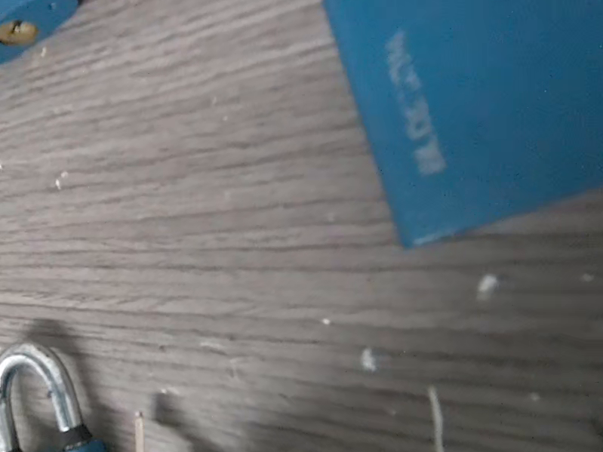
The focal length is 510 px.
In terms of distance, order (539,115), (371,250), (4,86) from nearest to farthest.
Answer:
(539,115) → (371,250) → (4,86)

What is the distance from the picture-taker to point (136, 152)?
4.39 inches

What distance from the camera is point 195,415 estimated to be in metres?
0.106

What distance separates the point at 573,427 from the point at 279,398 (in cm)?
4.4

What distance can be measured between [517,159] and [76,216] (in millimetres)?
91

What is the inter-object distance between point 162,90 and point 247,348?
5.5cm

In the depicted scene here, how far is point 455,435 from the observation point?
0.091 meters

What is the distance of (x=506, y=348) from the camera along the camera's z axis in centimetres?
8.9

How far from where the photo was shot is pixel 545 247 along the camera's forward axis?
8.8cm

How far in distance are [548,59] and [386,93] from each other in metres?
0.018

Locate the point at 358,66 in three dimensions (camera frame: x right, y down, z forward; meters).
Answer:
(0.007, -0.021, 0.082)

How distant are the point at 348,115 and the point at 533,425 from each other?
5.4cm

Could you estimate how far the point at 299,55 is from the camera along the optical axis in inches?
3.94

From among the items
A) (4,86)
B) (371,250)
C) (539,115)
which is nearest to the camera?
(539,115)

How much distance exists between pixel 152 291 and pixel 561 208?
73 mm

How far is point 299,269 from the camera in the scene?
0.327 ft

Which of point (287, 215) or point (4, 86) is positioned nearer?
point (287, 215)

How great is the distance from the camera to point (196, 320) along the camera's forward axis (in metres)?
0.107

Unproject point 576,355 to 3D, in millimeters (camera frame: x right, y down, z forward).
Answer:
(37, 18, 87)

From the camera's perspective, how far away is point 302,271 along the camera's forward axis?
0.099m

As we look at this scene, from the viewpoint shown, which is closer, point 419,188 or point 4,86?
point 419,188

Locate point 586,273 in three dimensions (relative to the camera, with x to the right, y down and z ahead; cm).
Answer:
(3.8, 0.7, 8.7)
